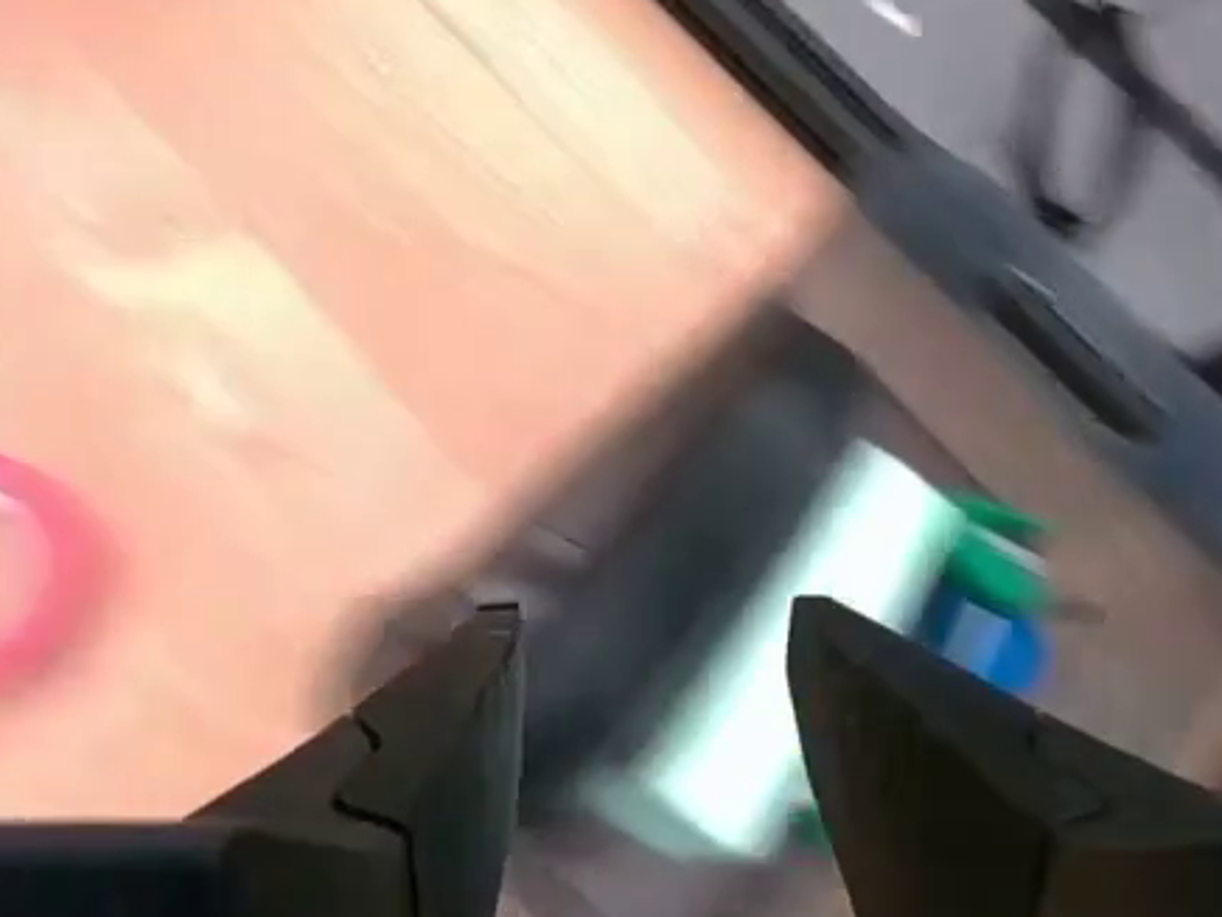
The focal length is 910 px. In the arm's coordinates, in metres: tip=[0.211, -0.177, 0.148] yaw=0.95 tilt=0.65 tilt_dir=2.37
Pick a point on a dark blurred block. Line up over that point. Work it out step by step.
Dark blurred block: at (690, 668)
Going straight down, the gripper lands at: (570, 680)
Error right in the image: about 0.027 m
Error up in the image: about 0.003 m
Image right, in the arm's axes = (cos(yaw), sin(yaw)) = (cos(0.95), sin(0.95)) = (0.582, 0.813)
Image up, in the arm's axes = (-sin(yaw), cos(yaw)) = (-0.813, 0.582)
Move = error right * image right + error up * image up = 0.027 * (0.582, 0.813) + 0.003 * (-0.813, 0.582) = (0.013, 0.024) m
Goal = tip + move = (0.211, -0.177) + (0.013, 0.024) = (0.224, -0.153) m
Length of the move = sqrt(0.013^2 + 0.024^2) = 0.027 m
Lined up to begin with (within 0.02 m)? 0.027 >= 0.02, so no
